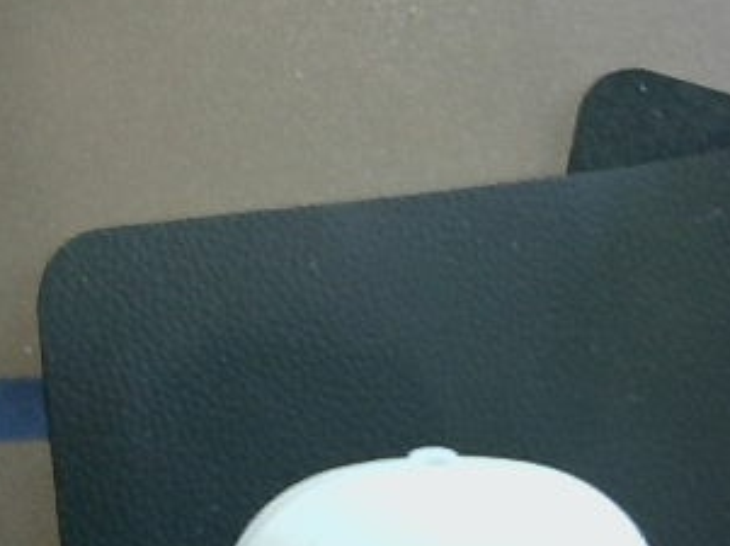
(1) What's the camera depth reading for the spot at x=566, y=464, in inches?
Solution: 7.2 inches.
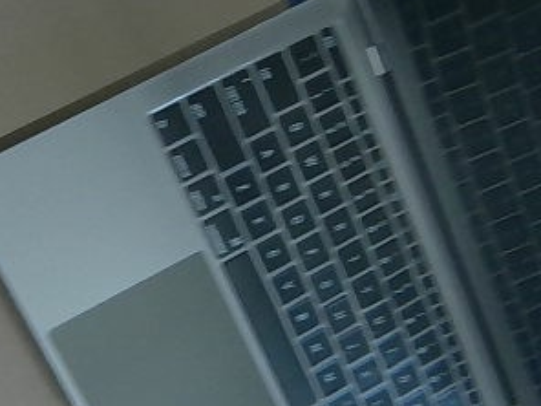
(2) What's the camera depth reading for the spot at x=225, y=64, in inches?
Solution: 15.9 inches.
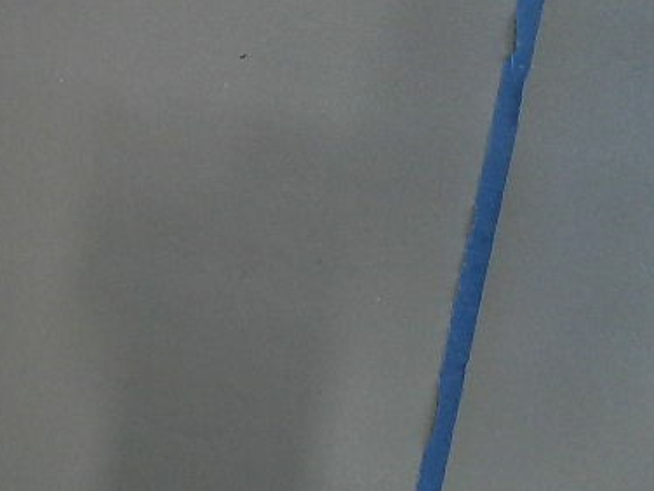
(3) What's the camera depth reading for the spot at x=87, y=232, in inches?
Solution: 13.6 inches.
